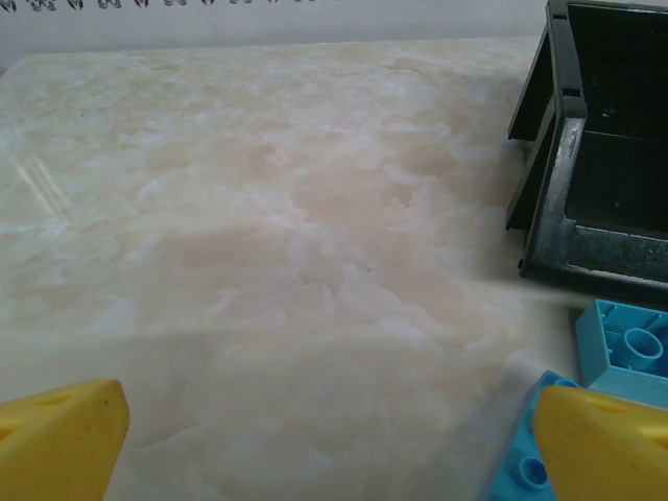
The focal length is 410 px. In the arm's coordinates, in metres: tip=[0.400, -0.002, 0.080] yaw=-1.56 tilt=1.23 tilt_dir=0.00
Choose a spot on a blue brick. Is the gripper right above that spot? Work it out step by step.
Blue brick: at (622, 338)
Going straight down, the gripper lands at: (327, 487)
Gap right in the picture ≈ 0.112 m
Gap up in the picture ≈ 0.045 m
Picture right, in the arm's axes = (cos(yaw), sin(yaw)) = (cos(-1.56), sin(-1.56)) = (0.011, -1.000)
Picture up, in the arm's axes = (-sin(yaw), cos(yaw)) = (1.000, 0.011)
Move = gap right * picture right + gap up * picture up = 0.112 * (0.011, -1.000) + 0.045 * (1.000, 0.011) = (0.046, -0.112) m
Target = tip + move = (0.400, -0.002) + (0.046, -0.112) = (0.446, -0.114) m
Length of the move = sqrt(0.046^2 + (-0.112)^2) = 0.121 m
Lined up (within 0.02 m)? 0.121 >= 0.02, so no
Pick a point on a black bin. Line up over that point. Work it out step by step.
Black bin: at (590, 198)
Going straight down, the gripper lands at: (327, 487)
Gap right in the picture ≈ 0.153 m
Gap up in the picture ≈ 0.149 m
Picture right, in the arm's axes = (cos(yaw), sin(yaw)) = (cos(-1.56), sin(-1.56)) = (0.011, -1.000)
Picture up, in the arm's axes = (-sin(yaw), cos(yaw)) = (1.000, 0.011)
Move = gap right * picture right + gap up * picture up = 0.153 * (0.011, -1.000) + 0.149 * (1.000, 0.011) = (0.151, -0.151) m
Target = tip + move = (0.400, -0.002) + (0.151, -0.151) = (0.551, -0.153) m
Length of the move = sqrt(0.151^2 + (-0.151)^2) = 0.214 m
Lined up already (within 0.02 m)? 0.214 >= 0.02, so no
